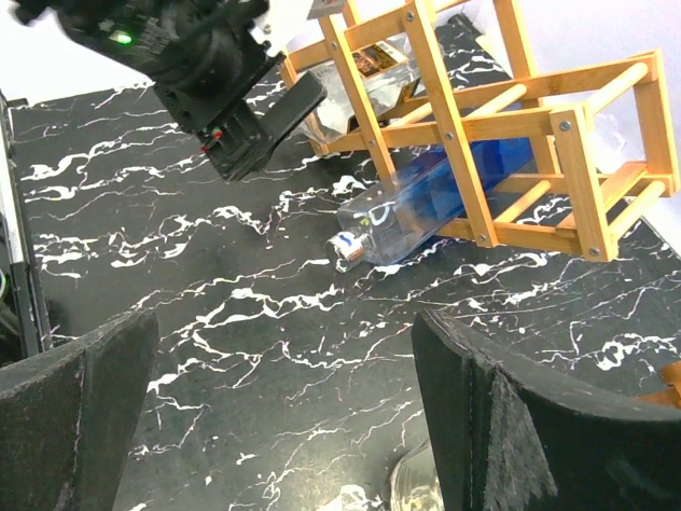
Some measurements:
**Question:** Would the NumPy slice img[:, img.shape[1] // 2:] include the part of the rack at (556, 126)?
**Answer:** yes

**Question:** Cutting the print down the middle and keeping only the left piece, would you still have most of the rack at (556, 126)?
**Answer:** no

